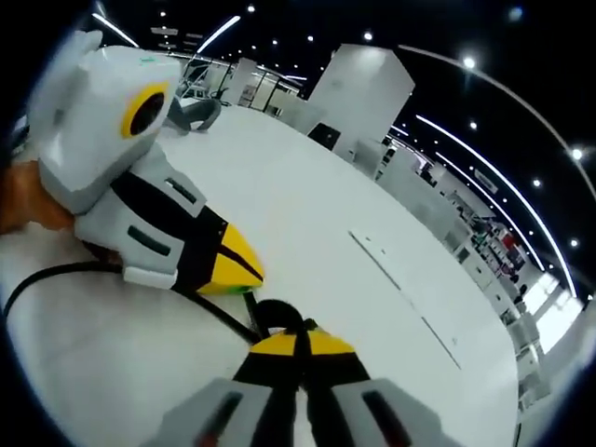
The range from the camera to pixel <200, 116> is 383 millimetres.
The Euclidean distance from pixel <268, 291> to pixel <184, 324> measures 73 millimetres.
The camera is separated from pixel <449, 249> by 1508 millimetres.
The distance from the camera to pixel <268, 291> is 154 millimetres.
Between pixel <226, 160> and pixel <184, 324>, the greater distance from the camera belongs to pixel <226, 160>.
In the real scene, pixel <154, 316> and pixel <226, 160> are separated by 293 millimetres, point to point.
